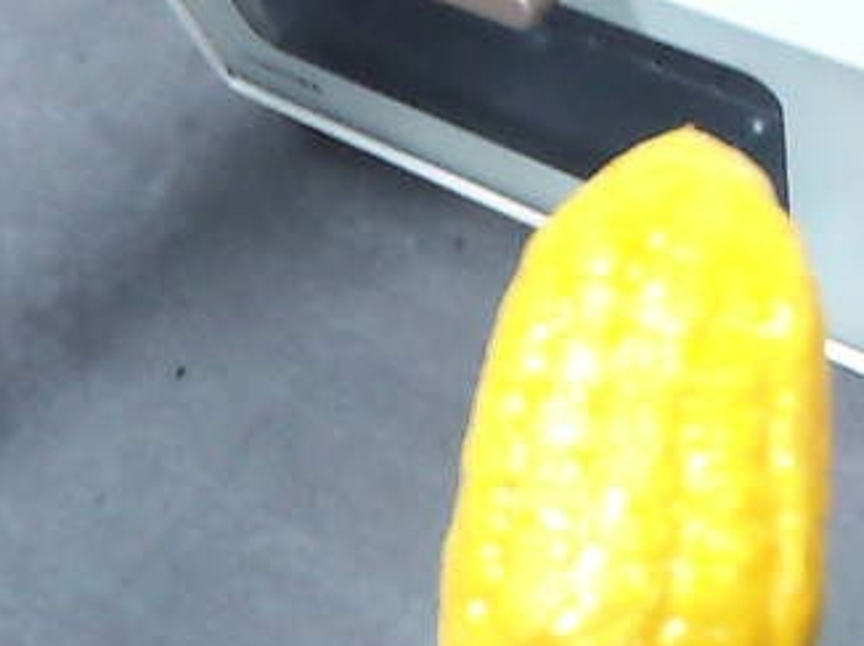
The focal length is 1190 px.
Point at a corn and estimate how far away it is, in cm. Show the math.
Pixel: (632, 559)
Endpoints: (439, 608), (815, 630)
Apparent size = sqrt((815 - 439)^2 + (630 - 608)^2) = 377 px
True size ≈ 3.2 cm
Depth = focal length * true size / apparent size = 1190 * 3.2 / 377 = 10.1 cm
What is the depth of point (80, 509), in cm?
45.7
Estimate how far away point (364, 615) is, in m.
0.423
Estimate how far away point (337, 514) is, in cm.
43.9
